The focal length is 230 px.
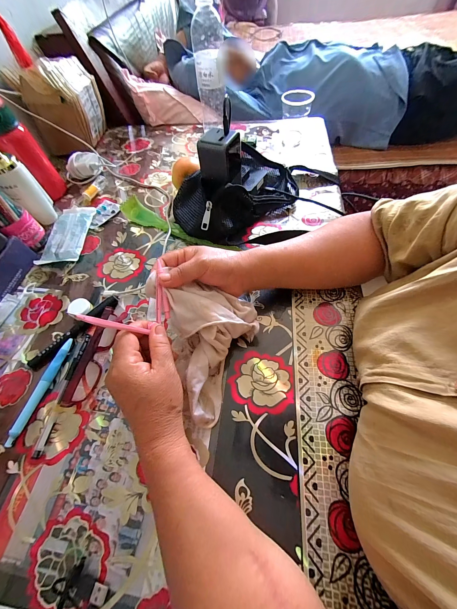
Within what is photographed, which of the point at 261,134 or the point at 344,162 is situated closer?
the point at 261,134

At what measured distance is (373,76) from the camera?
747 mm

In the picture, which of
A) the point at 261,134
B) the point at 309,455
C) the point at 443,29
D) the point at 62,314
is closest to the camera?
the point at 309,455

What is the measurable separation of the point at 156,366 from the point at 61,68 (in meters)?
0.679

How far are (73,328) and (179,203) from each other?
0.876ft

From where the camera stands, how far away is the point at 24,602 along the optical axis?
0.206 m

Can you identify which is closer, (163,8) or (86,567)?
(86,567)

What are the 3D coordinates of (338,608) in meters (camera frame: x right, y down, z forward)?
(0.089, 0.248, 0.191)

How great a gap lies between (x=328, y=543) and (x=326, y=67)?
1.129 metres

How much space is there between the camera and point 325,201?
0.449 metres

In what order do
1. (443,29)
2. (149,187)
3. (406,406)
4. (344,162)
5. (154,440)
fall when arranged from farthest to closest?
1. (443,29)
2. (344,162)
3. (149,187)
4. (154,440)
5. (406,406)

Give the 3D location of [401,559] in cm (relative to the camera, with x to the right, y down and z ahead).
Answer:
(10.7, 15.8, 14.6)

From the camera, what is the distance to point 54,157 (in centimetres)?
59.5

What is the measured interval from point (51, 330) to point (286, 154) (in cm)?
58.9

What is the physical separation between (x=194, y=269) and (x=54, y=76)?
22.33 inches

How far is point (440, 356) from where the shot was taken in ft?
0.603

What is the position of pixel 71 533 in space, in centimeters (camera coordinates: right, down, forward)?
(-15.2, 22.2, 22.8)

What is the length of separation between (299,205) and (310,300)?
0.205m

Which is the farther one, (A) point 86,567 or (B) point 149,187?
(B) point 149,187

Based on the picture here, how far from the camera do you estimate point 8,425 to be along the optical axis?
11.09 inches

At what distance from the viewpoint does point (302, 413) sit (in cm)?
26.8

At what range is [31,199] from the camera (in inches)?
16.60

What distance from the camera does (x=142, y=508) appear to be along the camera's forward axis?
23.4 cm
